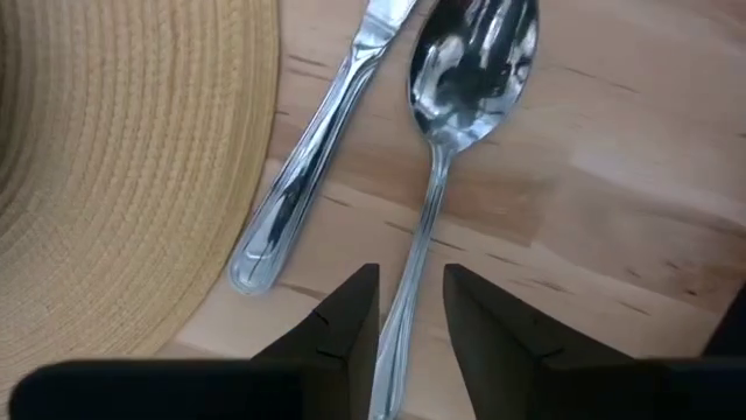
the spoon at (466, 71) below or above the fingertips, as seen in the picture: Above.
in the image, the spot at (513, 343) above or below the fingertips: Below.
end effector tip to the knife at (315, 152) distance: 61mm.
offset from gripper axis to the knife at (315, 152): 33mm left, 28mm up.
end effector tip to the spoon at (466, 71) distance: 71mm.
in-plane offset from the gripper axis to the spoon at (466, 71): 20mm right, 56mm up.
